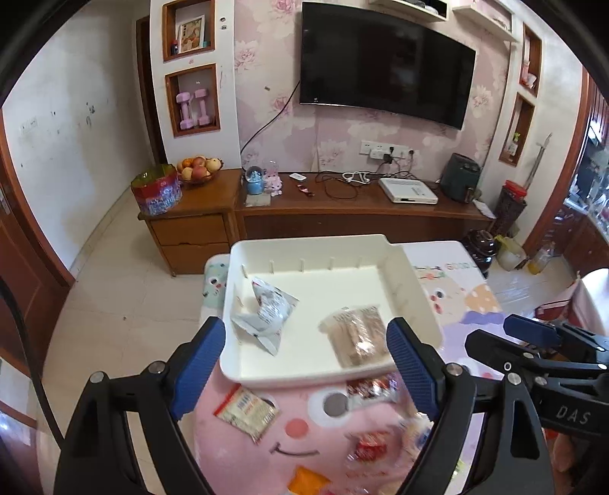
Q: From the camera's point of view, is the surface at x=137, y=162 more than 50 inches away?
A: Yes
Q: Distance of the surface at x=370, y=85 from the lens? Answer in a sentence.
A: The surface at x=370, y=85 appears at a camera distance of 38.4 inches.
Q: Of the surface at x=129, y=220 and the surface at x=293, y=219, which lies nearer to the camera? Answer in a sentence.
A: Between the surface at x=129, y=220 and the surface at x=293, y=219, the lens is nearest to the surface at x=293, y=219.
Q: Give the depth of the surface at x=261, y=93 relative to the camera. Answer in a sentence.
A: The distance from the camera to the surface at x=261, y=93 is 40.9 inches.
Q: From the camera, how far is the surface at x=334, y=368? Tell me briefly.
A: The surface at x=334, y=368 sits 13.5 inches from the camera.
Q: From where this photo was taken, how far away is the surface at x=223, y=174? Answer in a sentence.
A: By my estimate, the surface at x=223, y=174 is 46.5 inches from the camera.
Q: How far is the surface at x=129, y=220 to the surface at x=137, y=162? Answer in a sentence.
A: The 3D distance between the surface at x=129, y=220 and the surface at x=137, y=162 comes to 35.6 inches.
